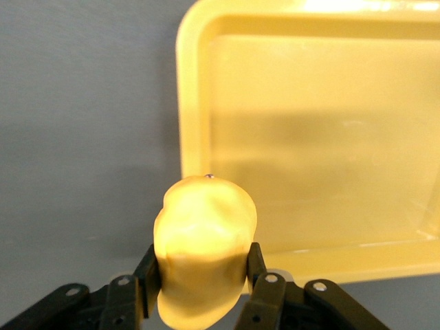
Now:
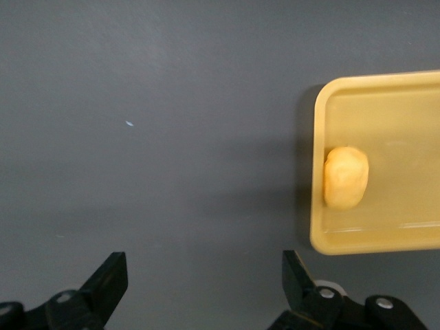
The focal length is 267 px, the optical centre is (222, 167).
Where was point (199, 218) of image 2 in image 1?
[2, 240]
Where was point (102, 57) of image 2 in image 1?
out of view
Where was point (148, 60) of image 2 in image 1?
out of view
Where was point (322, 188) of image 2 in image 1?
hidden
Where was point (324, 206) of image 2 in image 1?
hidden
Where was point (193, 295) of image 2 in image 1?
out of view
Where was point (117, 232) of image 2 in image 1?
out of view
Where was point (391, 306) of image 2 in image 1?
on the gripper
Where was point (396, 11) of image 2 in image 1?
out of view
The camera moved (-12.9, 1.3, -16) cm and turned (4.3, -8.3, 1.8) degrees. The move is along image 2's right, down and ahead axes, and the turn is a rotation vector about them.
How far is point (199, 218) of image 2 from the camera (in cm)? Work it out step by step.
Same point in image 1: (2, 240)
Lens distortion: small
With the camera's turn undone = (2, 240) rotated by (-4.3, 8.3, -1.8) degrees = (59, 259)
Shift in x = 59 - 199 = -140 px
Pixels from centre = 59 - 222 = -163 px
Depth = (focal length · move right - pixels from centre · move ahead) / shift = (267 · (-12.9) - (-163) · (-16)) / (-140) = (-3444.3 - 2608) / (-140) = -6052.3 / (-140) = 43.2 cm
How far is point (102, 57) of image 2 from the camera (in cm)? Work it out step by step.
Same point in image 1: out of view, so can't triangulate
Estimated depth ≈ 35.8 cm
